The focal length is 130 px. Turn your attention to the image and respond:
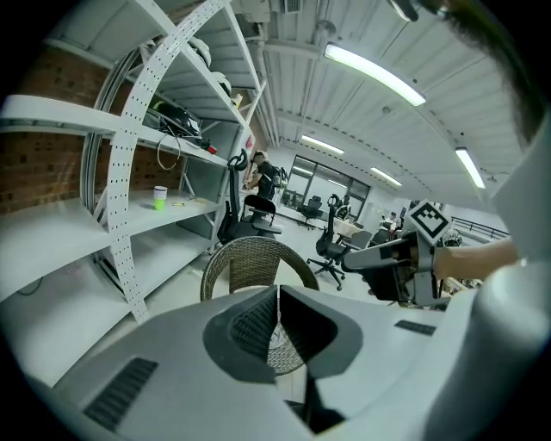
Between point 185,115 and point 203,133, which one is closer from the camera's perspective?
point 185,115

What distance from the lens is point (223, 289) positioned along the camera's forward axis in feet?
3.338

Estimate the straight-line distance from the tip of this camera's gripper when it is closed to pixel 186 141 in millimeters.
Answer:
810

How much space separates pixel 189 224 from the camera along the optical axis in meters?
1.371

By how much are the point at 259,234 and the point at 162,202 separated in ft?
2.296

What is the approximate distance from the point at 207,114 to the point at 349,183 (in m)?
5.190

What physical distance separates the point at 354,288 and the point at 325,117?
3457mm

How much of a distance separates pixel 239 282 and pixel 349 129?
3650 mm

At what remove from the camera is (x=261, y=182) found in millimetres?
2201

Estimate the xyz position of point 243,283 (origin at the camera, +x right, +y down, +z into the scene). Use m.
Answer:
(-0.160, 0.304, 0.597)

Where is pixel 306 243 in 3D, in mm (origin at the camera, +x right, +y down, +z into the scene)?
(739, 495, 2995)

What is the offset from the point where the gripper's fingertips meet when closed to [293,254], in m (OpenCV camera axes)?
(0.087, 0.121, 0.578)

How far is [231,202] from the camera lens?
0.953m

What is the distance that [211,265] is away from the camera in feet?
1.378

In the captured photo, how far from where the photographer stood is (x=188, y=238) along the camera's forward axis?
121.9cm

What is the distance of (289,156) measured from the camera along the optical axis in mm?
4653

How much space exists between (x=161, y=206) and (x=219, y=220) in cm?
75.8

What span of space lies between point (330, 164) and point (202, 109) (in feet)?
15.698

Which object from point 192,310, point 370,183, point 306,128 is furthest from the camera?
point 370,183

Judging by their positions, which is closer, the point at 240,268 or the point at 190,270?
the point at 240,268

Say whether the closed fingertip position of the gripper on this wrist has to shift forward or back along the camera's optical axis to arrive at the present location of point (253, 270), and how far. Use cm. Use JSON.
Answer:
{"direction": "forward", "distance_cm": 51.5}

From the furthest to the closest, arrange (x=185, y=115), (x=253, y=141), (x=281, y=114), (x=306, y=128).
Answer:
(x=306, y=128), (x=281, y=114), (x=253, y=141), (x=185, y=115)

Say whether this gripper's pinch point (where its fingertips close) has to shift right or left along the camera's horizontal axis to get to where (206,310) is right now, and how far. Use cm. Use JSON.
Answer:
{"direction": "left", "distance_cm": 5.0}

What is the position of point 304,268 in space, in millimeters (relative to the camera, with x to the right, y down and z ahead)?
(154, 247, 666)

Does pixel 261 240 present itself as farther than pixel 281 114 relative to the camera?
No

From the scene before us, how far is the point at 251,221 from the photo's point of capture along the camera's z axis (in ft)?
4.969

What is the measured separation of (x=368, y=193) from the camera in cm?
464.4
